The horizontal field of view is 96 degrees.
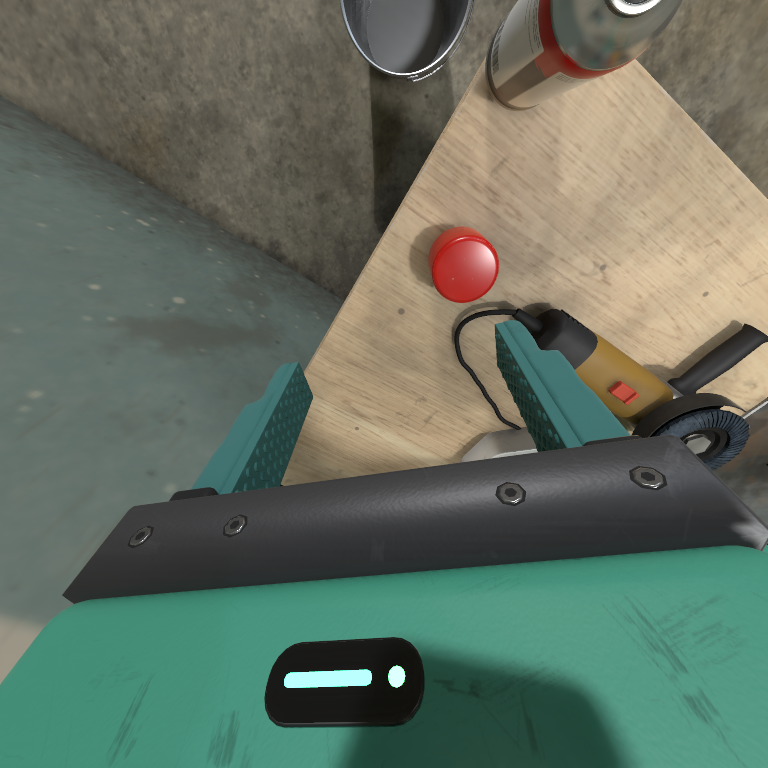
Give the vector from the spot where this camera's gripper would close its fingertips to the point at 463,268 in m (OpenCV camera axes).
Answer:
(0.069, -0.100, 0.173)

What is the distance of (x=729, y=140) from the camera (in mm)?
1016

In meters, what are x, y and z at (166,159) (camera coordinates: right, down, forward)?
(-0.699, -0.722, 1.104)

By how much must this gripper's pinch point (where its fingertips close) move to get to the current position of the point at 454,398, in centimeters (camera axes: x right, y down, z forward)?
(9.0, 2.9, 31.5)

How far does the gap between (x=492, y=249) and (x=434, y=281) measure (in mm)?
59

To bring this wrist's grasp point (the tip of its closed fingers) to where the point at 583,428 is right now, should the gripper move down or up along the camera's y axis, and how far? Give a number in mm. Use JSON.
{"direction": "down", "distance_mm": 20}

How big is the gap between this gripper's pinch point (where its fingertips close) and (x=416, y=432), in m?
0.362

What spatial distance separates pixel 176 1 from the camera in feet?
2.983

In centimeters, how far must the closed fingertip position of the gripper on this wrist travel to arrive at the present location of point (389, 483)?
9.2

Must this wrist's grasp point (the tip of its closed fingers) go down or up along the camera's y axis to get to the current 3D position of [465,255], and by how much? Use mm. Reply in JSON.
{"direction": "up", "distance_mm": 110}

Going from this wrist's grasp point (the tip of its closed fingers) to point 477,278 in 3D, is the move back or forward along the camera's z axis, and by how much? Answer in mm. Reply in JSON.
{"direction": "forward", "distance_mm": 177}

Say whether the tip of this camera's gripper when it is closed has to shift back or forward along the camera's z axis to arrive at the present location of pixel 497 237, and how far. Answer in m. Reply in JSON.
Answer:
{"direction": "forward", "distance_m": 0.204}

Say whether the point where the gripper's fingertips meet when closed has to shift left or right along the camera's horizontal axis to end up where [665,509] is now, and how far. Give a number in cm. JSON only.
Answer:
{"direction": "right", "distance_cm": 3.4}

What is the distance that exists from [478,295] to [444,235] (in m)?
0.070

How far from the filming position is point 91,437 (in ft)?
1.552

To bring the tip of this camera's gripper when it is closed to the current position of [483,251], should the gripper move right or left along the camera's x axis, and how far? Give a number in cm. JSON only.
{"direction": "right", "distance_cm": 8.6}

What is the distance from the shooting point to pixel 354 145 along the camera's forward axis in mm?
1062

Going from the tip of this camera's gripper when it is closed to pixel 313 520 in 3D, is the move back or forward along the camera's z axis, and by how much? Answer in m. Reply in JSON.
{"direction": "back", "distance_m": 0.091}

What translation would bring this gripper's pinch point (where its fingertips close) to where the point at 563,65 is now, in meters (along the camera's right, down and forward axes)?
(0.089, -0.159, 0.030)

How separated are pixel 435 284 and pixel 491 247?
0.059 metres
